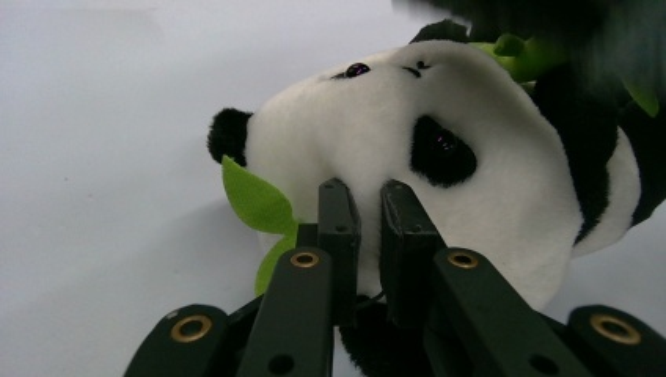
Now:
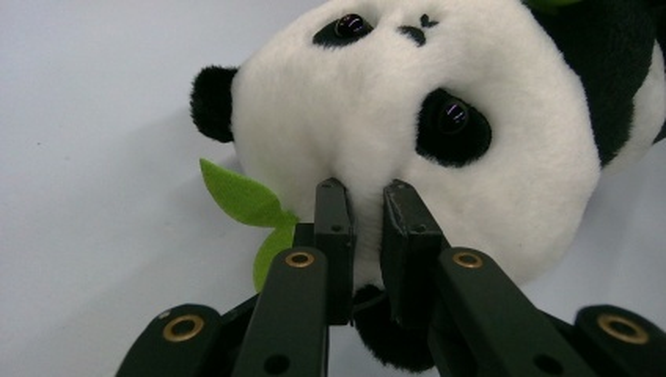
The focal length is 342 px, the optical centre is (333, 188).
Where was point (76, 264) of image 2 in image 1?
[86, 298]
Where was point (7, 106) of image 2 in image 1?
[43, 137]
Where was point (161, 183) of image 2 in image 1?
[174, 225]
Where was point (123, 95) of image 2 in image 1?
[149, 136]
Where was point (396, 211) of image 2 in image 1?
on the gripper
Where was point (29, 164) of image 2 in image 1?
[55, 195]
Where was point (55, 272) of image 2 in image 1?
[66, 304]
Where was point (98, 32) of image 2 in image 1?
[133, 75]
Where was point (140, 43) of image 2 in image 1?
[170, 89]
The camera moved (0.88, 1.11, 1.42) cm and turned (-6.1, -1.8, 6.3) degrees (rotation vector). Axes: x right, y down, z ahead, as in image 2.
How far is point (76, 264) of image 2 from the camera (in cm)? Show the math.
Match in image 1: (86, 298)
Lens distortion: small
Corrected for the turn = (86, 298) rotated by (6.1, 1.8, -6.3) degrees = (120, 281)
Shift in x = 120 - 76 = 44 px
Pixels from centre = 120 - 333 = -213 px
Depth = (focal length × move right - pixels from centre × move ahead) / shift = (342 × 0.88 - (-213) × 1.42) / 44 = (300.96 - (-302.46)) / 44 = 603.42 / 44 = 13.7 cm
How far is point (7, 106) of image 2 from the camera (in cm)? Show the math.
Match in image 1: (43, 137)
Lens distortion: small
Corrected for the turn = (43, 137) rotated by (6.1, 1.8, -6.3) degrees = (51, 133)
Shift in x = 51 - 7 = 44 px
Pixels from centre = 51 - 333 = -282 px
Depth = (focal length × move right - pixels from centre × move ahead) / shift = (342 × 0.88 - (-282) × 1.42) / 44 = (300.96 - (-400.44)) / 44 = 701.4 / 44 = 15.9 cm
